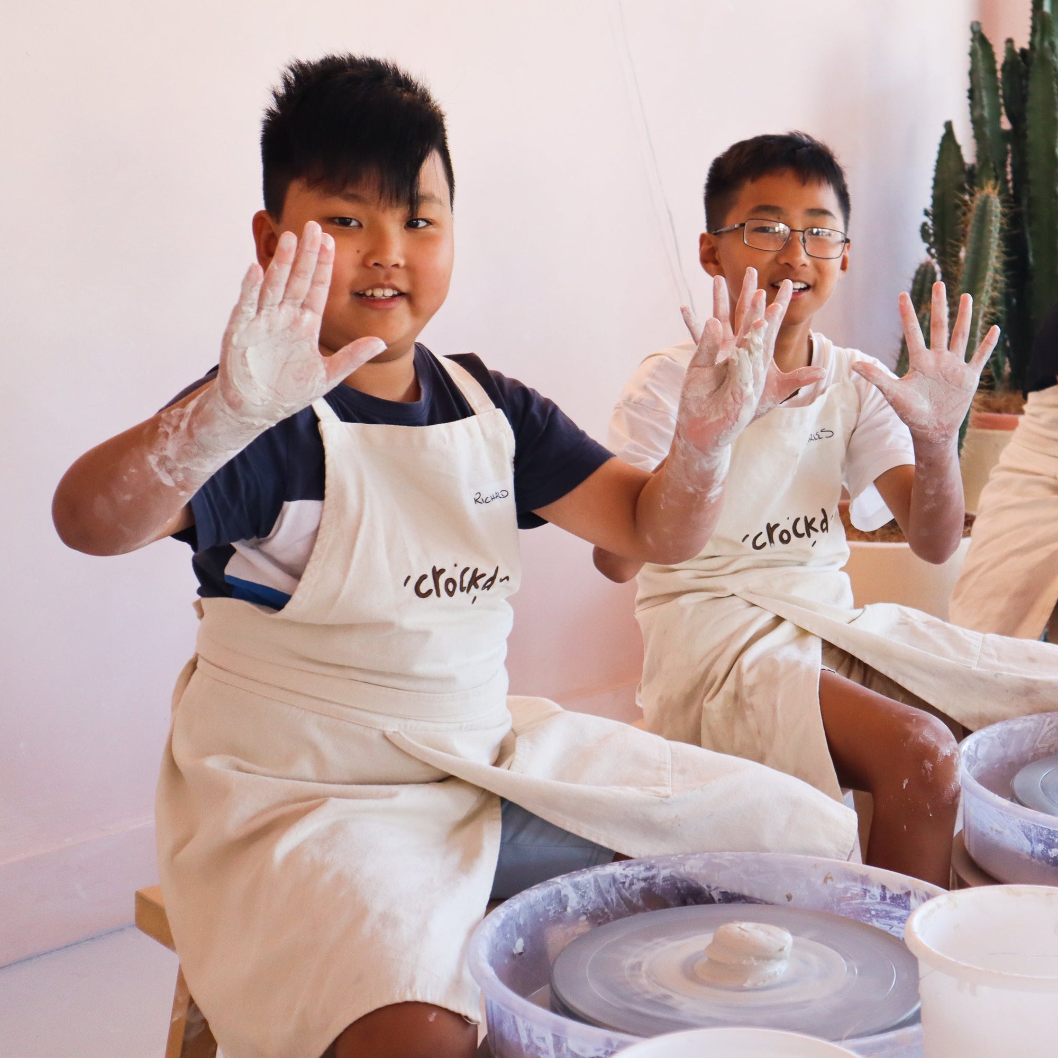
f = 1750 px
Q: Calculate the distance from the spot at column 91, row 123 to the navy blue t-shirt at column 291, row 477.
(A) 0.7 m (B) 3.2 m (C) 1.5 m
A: A
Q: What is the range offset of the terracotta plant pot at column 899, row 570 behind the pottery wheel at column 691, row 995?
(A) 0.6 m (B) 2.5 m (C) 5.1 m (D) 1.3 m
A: D
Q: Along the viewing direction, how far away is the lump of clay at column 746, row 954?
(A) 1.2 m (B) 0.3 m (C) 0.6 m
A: A
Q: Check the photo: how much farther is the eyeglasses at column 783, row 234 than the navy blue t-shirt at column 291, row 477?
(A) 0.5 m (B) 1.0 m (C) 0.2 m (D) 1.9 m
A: A
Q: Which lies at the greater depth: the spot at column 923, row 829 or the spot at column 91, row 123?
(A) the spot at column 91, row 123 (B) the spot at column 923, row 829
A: A
